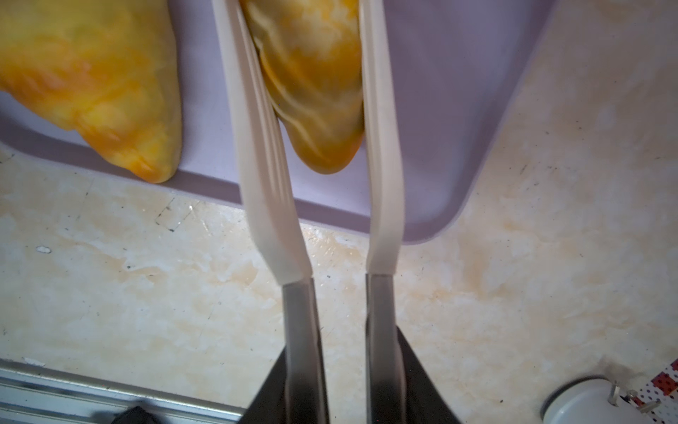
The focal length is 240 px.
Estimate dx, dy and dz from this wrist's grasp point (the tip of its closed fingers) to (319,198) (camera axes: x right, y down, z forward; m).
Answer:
(-0.014, -0.055, 0.058)

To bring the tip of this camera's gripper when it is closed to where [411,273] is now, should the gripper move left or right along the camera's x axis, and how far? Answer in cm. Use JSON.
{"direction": "right", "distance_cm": 5.4}

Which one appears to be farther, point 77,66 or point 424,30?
point 424,30

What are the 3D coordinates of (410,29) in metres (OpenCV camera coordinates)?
(0.035, -0.086, 0.123)

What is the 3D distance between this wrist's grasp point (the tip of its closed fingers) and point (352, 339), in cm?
12.3

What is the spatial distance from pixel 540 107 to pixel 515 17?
2.07 inches

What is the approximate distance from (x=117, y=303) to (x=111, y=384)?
0.085 m

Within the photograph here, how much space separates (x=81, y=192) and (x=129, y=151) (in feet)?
0.231

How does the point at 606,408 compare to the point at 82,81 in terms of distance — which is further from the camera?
the point at 606,408

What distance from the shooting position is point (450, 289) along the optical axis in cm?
19.3

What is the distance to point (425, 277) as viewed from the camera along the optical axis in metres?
0.187

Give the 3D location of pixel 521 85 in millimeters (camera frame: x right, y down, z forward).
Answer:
(97, -62, 130)

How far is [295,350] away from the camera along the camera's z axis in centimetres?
6.0

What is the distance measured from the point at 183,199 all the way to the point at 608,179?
29.3cm

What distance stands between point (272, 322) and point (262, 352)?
0.109 feet

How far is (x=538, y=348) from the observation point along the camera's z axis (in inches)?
9.04

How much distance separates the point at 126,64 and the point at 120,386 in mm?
244

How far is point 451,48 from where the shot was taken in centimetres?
12.8

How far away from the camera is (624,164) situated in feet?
0.549

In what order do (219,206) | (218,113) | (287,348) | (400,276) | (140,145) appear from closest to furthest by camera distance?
(287,348)
(140,145)
(218,113)
(219,206)
(400,276)

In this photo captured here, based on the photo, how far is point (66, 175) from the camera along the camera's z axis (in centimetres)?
13.7

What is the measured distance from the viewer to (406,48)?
126mm

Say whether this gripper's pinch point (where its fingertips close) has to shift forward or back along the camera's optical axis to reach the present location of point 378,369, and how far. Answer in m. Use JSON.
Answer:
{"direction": "back", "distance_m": 0.033}

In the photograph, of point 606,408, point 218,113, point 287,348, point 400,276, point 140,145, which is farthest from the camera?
point 606,408

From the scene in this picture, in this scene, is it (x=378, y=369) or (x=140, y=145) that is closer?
(x=378, y=369)

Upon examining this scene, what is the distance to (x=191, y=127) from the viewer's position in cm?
13.2

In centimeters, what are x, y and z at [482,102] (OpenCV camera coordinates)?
(8.1, -5.7, 13.9)
